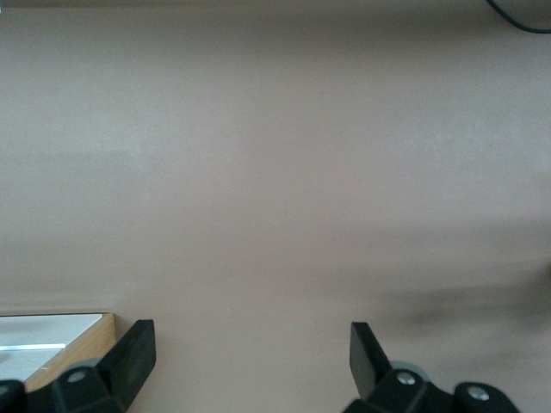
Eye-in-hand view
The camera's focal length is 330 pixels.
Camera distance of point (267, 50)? about 52.3cm
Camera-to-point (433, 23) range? about 52.0cm
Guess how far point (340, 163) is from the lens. about 54.1cm
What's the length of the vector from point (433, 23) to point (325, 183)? about 30.4cm
